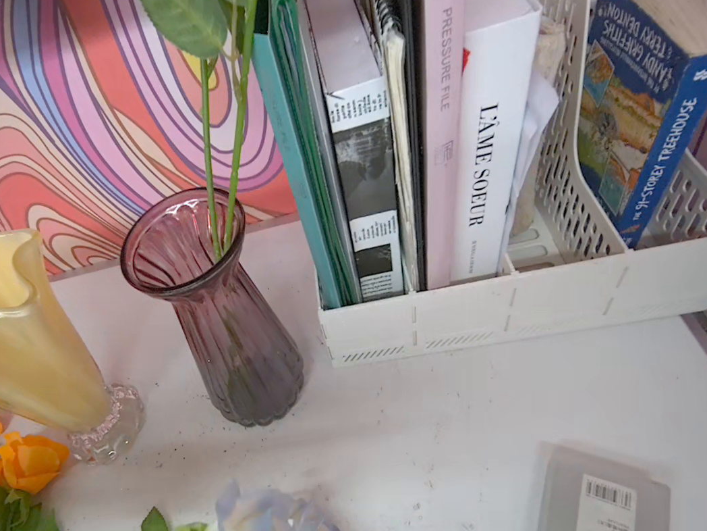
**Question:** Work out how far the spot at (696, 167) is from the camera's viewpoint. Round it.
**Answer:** ~47 centimetres

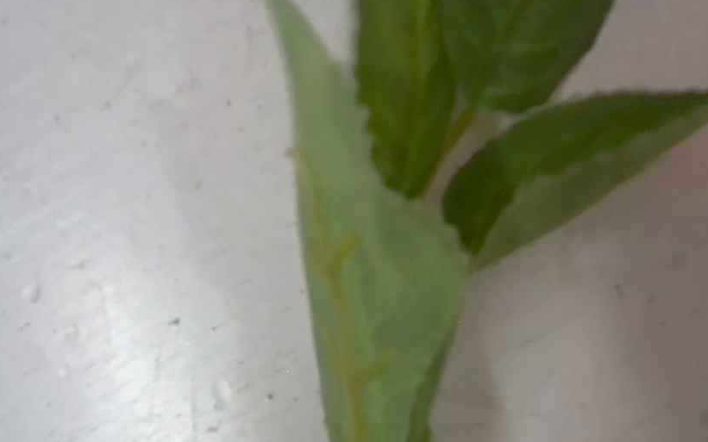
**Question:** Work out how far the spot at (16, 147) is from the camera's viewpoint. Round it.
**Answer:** ~10 centimetres

